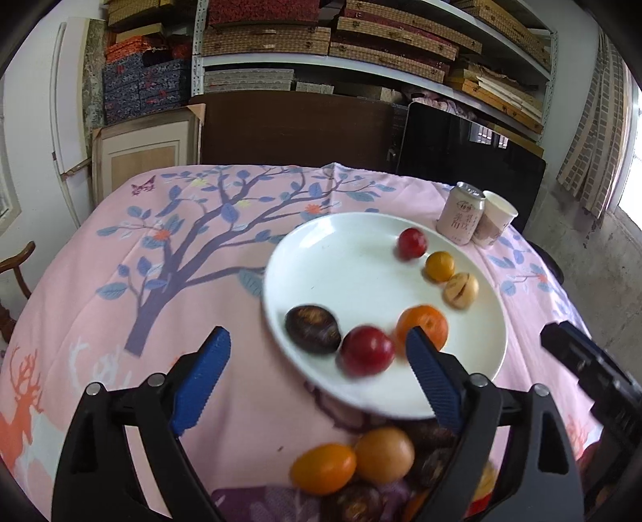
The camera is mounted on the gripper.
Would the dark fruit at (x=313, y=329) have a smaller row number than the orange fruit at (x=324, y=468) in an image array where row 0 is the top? yes
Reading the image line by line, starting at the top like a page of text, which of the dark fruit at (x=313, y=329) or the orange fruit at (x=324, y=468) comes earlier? the dark fruit
